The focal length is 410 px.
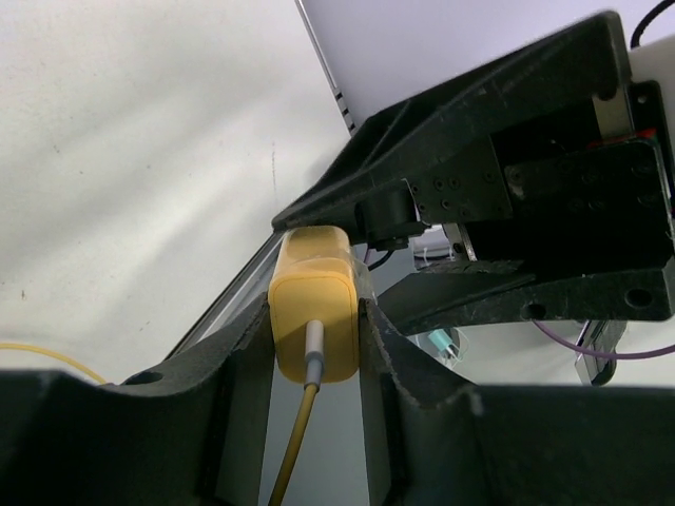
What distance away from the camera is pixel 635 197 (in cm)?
13.5

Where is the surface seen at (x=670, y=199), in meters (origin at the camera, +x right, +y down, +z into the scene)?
(0.113, -0.019, 0.138)

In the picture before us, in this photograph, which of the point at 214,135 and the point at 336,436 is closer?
the point at 214,135

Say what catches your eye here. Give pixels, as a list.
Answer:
- cable (293, 438)

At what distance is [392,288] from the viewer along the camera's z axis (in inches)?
7.45

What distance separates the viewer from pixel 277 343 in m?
0.135

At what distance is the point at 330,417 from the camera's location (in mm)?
540

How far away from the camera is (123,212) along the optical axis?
339mm

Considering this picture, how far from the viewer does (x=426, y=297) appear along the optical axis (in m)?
0.168

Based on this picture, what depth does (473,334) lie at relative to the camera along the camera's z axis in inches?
43.61

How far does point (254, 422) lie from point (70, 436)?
75 millimetres

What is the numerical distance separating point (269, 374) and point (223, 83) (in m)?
0.417

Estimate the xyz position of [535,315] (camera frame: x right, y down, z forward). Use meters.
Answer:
(0.075, 0.023, 0.154)

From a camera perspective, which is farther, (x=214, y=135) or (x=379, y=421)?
(x=214, y=135)

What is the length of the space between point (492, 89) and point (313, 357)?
0.329 feet

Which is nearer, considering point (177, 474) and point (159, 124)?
point (177, 474)

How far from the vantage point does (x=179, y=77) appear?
16.09 inches
